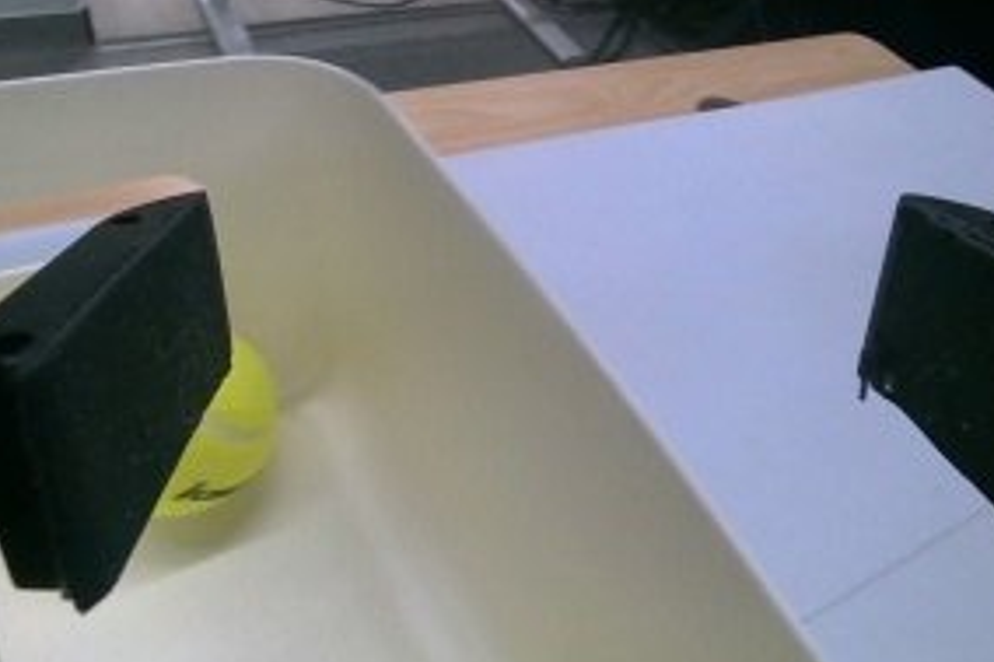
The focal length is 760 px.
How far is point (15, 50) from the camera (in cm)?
149.5
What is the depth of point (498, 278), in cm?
18.8
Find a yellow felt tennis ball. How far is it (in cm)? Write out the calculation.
Position in the image: (229, 446)
Endpoints: (201, 508), (266, 365)
Span in the image = sqrt((266 - 201)^2 + (508 - 365)^2) = 157 px
Actual span ≈ 4.9 cm
Distance from the camera = focal length * actual span / span in the image = 760 * 4.9 / 157 = 23.7 cm
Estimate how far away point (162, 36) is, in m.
1.638
